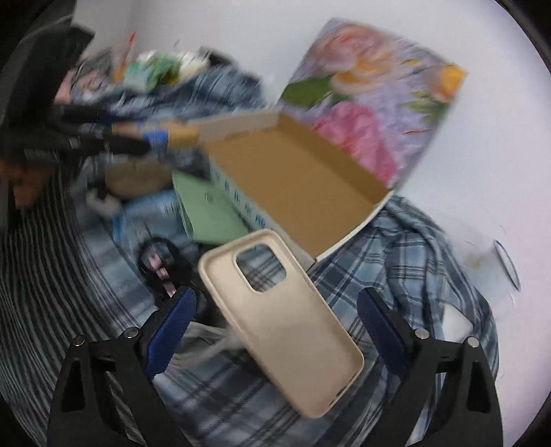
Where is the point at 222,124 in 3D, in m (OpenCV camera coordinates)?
(-0.078, -0.157, 0.281)

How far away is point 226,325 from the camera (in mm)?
148

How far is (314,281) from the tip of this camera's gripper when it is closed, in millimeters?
77

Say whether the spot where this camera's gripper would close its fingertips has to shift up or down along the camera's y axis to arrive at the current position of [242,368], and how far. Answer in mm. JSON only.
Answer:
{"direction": "down", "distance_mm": 64}

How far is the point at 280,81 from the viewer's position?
0.47 metres

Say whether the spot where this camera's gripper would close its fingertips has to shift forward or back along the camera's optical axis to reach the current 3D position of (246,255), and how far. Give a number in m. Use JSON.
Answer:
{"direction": "forward", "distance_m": 0.066}

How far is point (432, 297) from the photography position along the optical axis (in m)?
0.17

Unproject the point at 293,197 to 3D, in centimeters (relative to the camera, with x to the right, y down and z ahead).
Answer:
(2.4, -4.0, 25.8)

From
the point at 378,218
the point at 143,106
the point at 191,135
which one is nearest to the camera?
the point at 191,135

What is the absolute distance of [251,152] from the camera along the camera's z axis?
11.72 inches

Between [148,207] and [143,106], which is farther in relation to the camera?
[143,106]

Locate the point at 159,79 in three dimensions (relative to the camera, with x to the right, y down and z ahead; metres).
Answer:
(-0.296, -0.387, 0.381)

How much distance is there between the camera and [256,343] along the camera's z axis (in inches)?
4.97

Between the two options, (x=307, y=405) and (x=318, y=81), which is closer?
(x=307, y=405)

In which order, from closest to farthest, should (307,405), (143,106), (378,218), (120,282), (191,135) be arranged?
(307,405) → (120,282) → (191,135) → (378,218) → (143,106)

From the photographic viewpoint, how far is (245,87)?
423mm

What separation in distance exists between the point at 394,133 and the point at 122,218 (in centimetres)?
37.7

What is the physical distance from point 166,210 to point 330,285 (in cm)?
16.6

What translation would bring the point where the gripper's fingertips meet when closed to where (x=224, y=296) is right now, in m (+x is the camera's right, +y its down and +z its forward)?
(-0.035, 0.009, 0.006)

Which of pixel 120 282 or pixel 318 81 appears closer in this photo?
pixel 120 282

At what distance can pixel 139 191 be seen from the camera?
0.18m

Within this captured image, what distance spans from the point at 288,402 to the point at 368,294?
3.97 inches

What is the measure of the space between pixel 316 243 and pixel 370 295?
0.422 ft

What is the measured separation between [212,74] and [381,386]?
1.948ft

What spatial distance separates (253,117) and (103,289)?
317 millimetres

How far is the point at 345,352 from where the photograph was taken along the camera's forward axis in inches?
5.63

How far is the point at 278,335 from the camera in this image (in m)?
0.14
